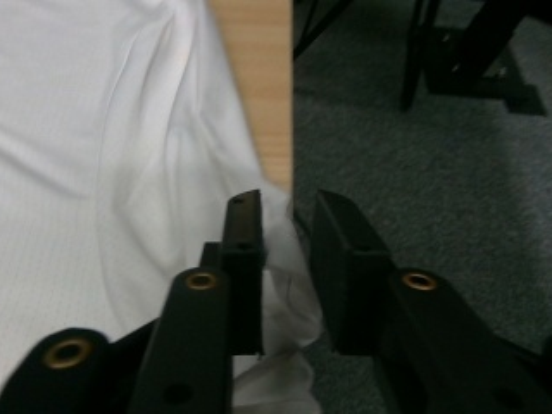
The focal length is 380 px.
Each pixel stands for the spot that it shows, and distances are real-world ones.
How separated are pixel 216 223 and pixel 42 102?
3.92 inches

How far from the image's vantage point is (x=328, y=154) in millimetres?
996

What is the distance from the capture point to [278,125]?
16.9 cm

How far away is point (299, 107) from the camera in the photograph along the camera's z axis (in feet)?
3.49

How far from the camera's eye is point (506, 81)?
3.822ft

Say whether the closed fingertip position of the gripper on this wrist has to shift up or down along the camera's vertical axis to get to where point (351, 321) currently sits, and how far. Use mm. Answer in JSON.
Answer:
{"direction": "down", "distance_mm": 18}

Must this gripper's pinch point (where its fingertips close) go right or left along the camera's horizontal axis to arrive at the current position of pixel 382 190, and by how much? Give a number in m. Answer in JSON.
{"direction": "right", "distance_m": 0.263}

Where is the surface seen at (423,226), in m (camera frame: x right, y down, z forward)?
(0.351, 0.047, 0.923)

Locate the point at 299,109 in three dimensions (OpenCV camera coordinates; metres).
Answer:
(0.063, -0.274, 1.060)

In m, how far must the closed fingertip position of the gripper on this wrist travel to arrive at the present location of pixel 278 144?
0.06

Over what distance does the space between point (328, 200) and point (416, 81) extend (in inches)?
42.57

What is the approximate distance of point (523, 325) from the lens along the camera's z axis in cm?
83.1

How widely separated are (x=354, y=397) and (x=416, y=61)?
0.85 meters

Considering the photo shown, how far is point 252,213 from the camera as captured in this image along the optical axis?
0.09 m

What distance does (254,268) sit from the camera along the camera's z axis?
76 mm

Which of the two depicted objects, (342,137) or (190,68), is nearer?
(190,68)

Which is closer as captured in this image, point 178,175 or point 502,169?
point 178,175

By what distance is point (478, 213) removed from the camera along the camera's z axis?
0.96m

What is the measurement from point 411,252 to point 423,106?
469 mm

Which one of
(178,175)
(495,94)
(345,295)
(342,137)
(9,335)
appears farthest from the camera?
(495,94)

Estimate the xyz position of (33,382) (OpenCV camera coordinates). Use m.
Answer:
(-0.034, 0.024, 0.049)

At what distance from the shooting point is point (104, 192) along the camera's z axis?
0.14 metres

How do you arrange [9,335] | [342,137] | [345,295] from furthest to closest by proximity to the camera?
[342,137]
[9,335]
[345,295]

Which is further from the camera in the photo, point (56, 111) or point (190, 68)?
point (190, 68)

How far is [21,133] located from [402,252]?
0.85 meters

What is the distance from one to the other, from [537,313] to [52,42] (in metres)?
1.00

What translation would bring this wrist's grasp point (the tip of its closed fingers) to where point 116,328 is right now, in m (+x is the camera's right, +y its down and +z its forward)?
(-0.053, 0.033, 0.006)
